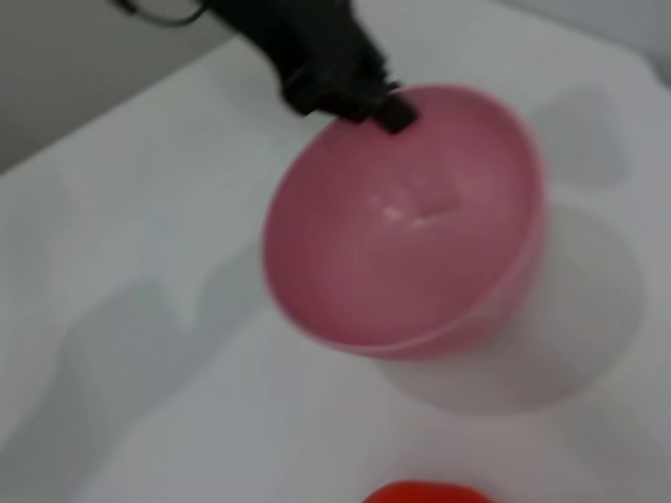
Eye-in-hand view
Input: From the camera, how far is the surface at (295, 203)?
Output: about 37.0 cm
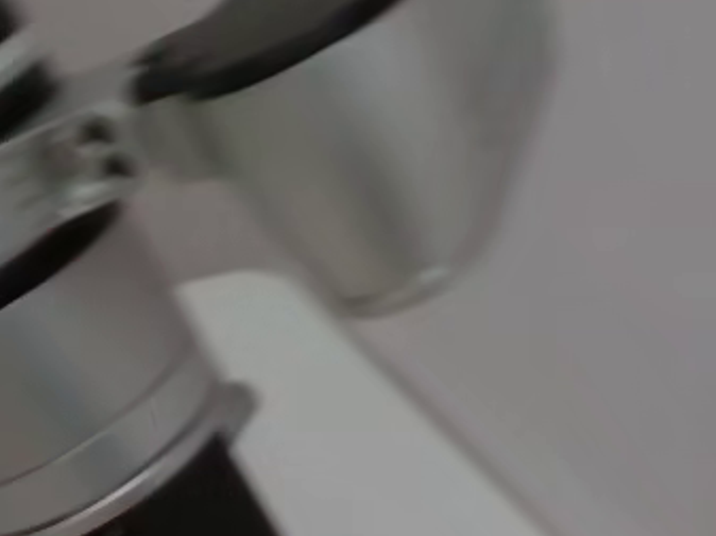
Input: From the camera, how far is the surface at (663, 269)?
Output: about 47.8 cm
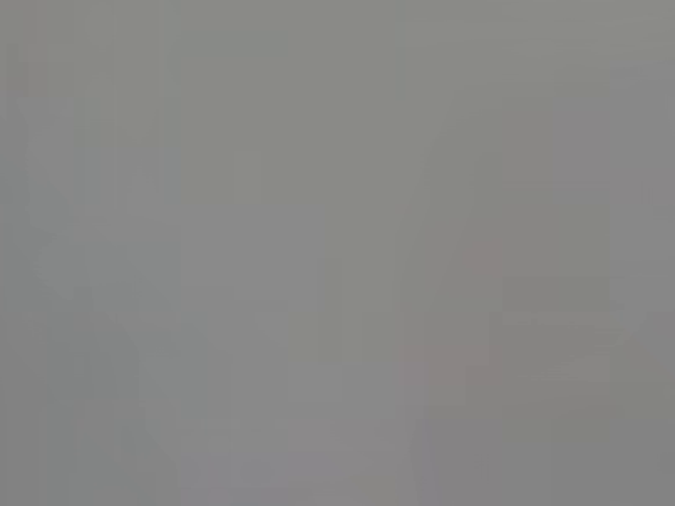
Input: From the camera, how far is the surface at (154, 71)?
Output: about 33.5 cm
